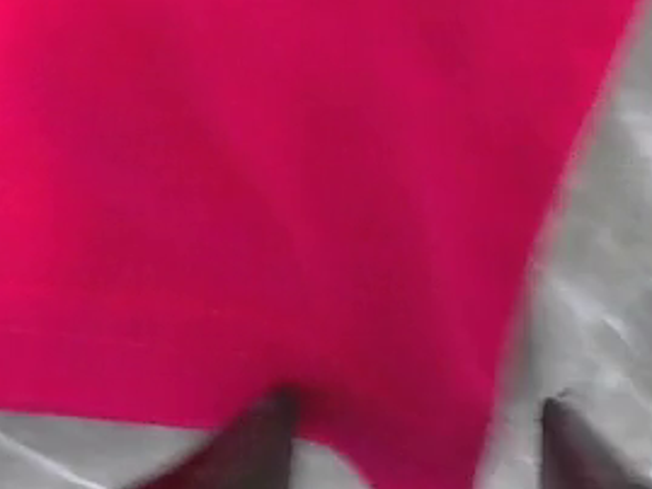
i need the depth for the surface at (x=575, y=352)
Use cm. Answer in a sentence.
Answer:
The surface at (x=575, y=352) is at a depth of 15.3 centimetres.
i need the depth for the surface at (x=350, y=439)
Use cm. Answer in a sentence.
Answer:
The surface at (x=350, y=439) is at a depth of 15.6 centimetres.
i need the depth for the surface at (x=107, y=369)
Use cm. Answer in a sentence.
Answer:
The surface at (x=107, y=369) is at a depth of 14.7 centimetres.
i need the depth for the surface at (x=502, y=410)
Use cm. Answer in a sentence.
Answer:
The surface at (x=502, y=410) is at a depth of 15.7 centimetres.
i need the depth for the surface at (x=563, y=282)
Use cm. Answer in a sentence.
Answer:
The surface at (x=563, y=282) is at a depth of 14.6 centimetres.
